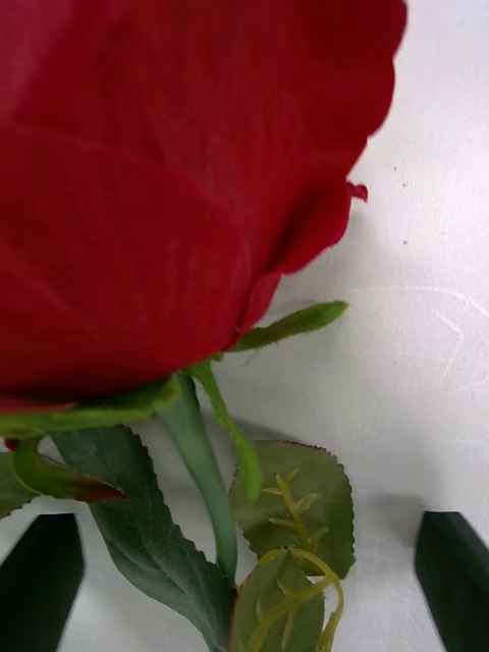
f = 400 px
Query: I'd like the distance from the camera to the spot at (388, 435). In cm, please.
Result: 10.4
